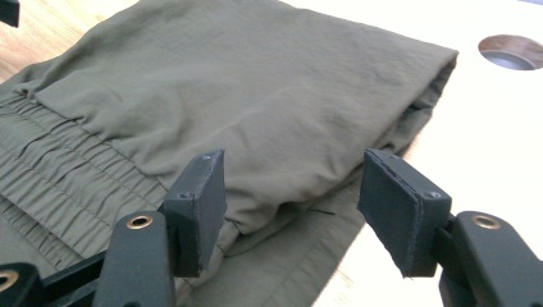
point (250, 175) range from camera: 13 cm
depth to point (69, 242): 12 cm
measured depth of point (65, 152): 16 cm
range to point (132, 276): 5 cm
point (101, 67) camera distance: 22 cm
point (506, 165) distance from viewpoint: 16 cm
